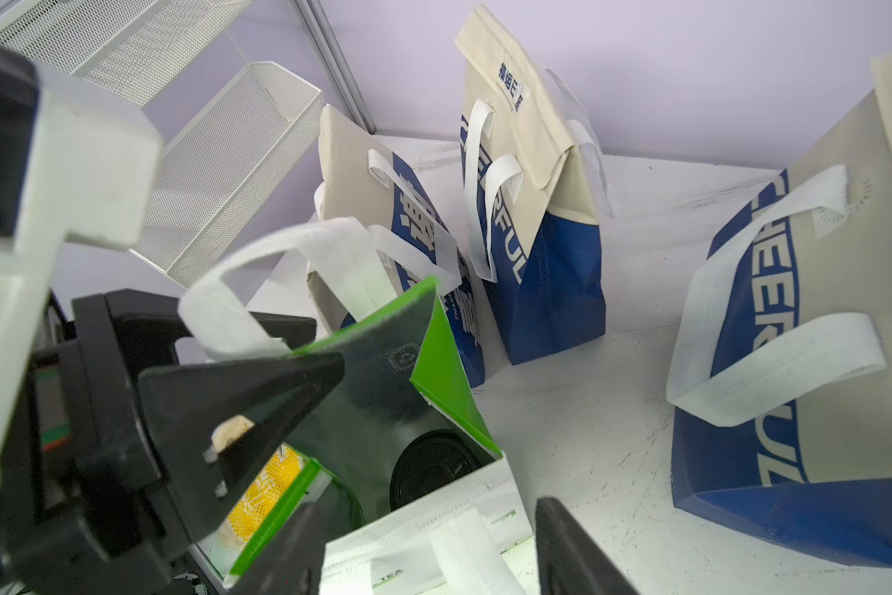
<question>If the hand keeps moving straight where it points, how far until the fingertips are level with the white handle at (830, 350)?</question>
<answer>Roughly 7.2 centimeters.</answer>
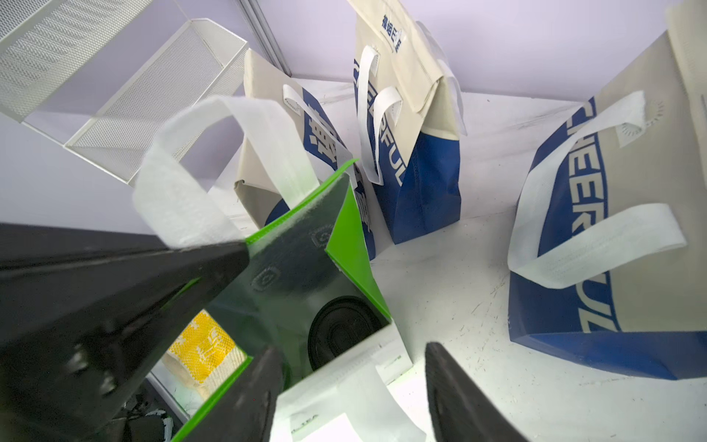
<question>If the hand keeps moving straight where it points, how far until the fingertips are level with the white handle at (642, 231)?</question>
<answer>Roughly 6.0 centimeters.</answer>
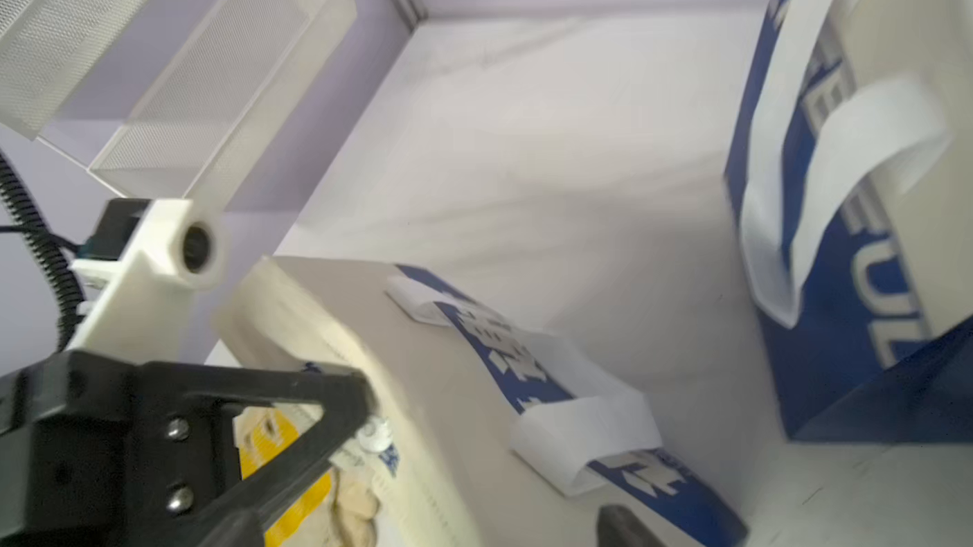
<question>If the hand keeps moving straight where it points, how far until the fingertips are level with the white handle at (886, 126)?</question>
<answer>Roughly 9.1 centimeters.</answer>
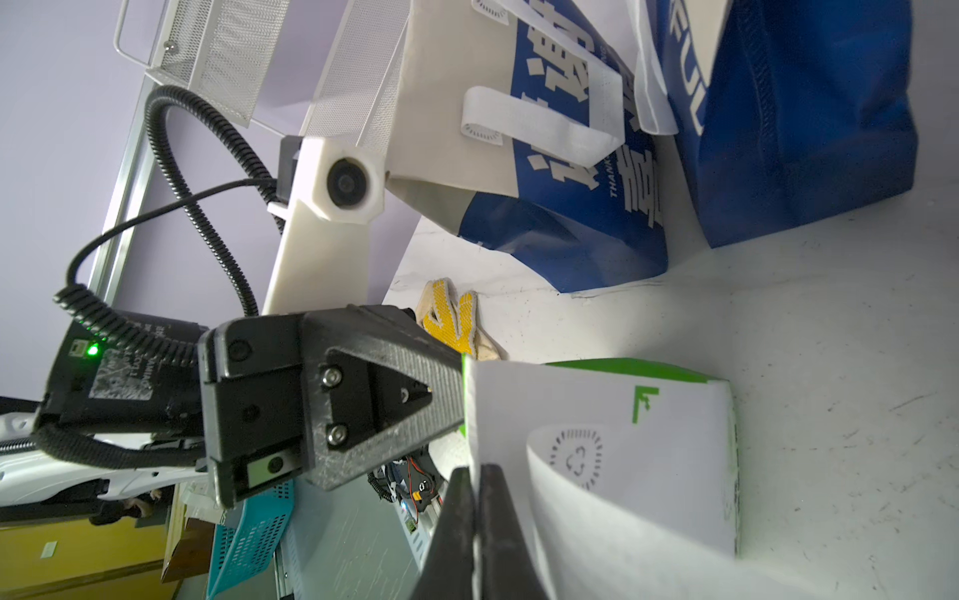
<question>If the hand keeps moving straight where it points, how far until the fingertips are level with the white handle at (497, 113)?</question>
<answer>Roughly 17.0 centimeters.</answer>
